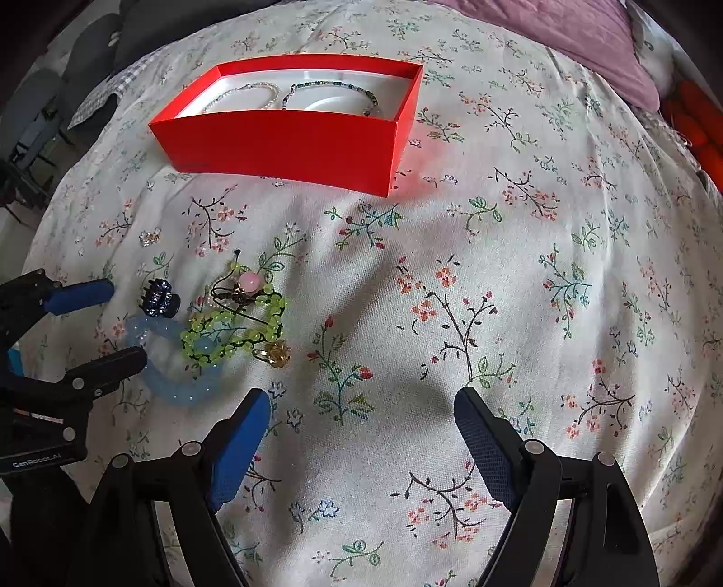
I'm trying to tell which is farther from the camera, the point at (488, 109) or the point at (372, 267). -> It would be the point at (488, 109).
Measure the straight-line distance from the point at (179, 156) to the point at (488, 109). Report lengths in m. -> About 0.261 m apart.
How far is the point at (179, 156) from me, looking through this camera? Report lengths in m. -> Estimated at 0.151 m.
Hey, which is nearer the camera, the point at (520, 405) or the point at (310, 205)? -> The point at (520, 405) is closer to the camera.
Which one is closer to the lens, the point at (132, 416) or the point at (579, 258), in this image? -> The point at (132, 416) is the nearer one.
Compute the norm of the vector from the point at (579, 258) to the point at (520, 405). Report lengths in m. -> Roughly 0.106 m in a straight line.
